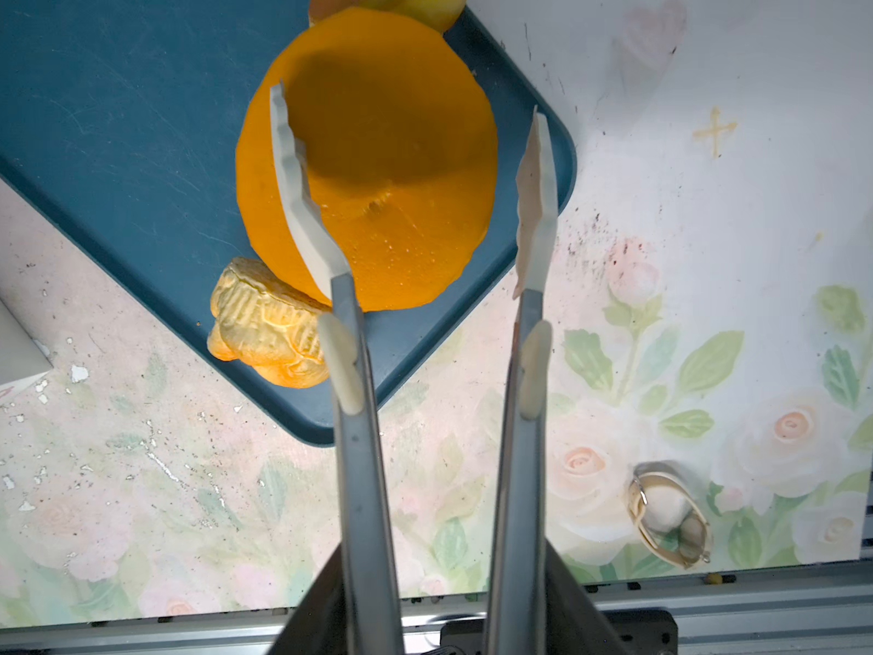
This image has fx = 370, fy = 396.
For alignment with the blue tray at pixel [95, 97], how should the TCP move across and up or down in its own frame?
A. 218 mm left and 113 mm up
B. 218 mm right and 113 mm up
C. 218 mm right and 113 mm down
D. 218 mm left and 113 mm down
A
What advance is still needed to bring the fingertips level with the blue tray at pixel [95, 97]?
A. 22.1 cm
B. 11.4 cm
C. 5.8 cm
A
